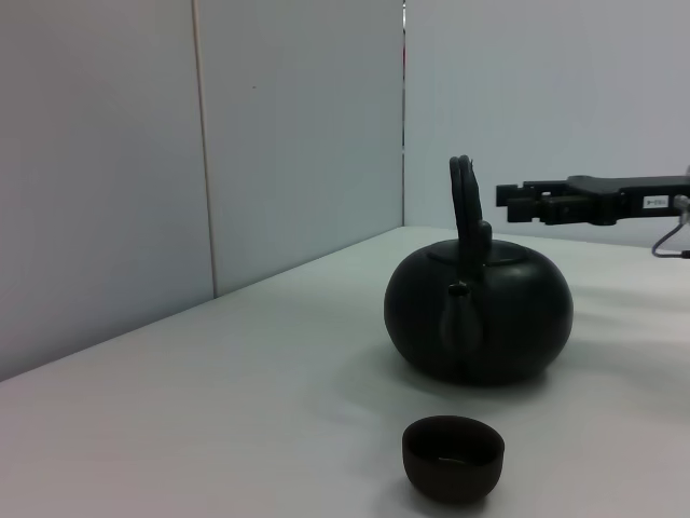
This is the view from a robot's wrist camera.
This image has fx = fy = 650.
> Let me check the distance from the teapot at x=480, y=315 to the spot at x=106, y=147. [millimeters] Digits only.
340
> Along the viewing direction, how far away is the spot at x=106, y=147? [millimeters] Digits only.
555
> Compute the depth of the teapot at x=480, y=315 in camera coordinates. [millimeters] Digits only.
424
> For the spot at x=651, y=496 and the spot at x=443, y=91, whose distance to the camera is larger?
spot at x=443, y=91
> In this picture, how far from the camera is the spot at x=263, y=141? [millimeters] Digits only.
717
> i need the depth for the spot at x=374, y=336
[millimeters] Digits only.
563
